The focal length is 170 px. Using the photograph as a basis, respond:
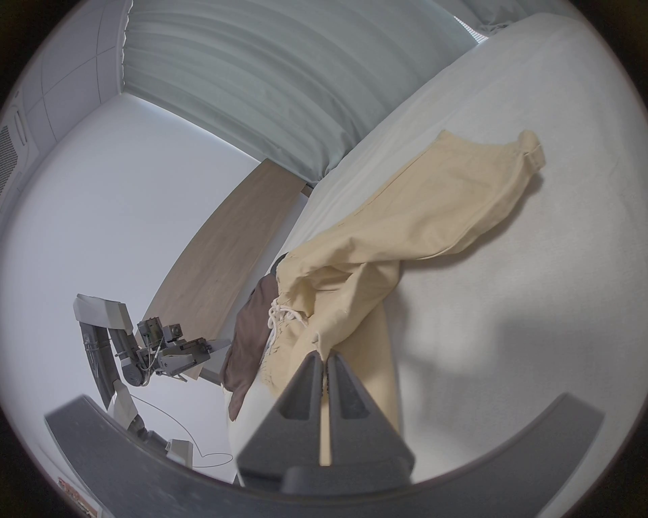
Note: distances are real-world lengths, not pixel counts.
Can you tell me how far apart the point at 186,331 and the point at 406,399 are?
99.0 cm

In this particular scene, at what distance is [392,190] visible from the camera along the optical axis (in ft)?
0.906

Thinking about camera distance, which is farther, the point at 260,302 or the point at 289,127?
the point at 289,127

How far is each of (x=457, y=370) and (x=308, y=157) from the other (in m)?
1.370

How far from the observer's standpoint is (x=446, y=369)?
0.092 meters

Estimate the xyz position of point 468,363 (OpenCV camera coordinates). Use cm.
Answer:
(9.4, 6.7, 8.2)

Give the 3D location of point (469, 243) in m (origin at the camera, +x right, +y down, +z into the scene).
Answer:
(0.109, -0.012, 0.106)

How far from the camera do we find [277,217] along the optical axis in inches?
45.06

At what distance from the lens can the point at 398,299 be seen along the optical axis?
0.525ft

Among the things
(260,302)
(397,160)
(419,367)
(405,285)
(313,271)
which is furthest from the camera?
(260,302)

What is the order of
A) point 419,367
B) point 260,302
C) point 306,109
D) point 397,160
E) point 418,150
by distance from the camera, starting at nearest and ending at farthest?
point 419,367 < point 418,150 < point 397,160 < point 260,302 < point 306,109

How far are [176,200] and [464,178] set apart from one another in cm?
135.8

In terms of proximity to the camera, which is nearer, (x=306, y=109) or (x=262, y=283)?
(x=262, y=283)

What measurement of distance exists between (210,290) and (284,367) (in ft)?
2.635

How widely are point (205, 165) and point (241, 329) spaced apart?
1.231 metres

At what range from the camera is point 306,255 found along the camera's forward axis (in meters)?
0.203

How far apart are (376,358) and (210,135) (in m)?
1.776

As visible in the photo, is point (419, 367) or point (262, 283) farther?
point (262, 283)

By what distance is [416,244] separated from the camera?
0.409 feet

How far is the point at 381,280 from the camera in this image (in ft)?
0.534

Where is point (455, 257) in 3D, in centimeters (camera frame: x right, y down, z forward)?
(11.6, -0.2, 13.1)

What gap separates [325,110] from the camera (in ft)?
2.786

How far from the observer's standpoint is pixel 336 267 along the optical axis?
19.5 cm
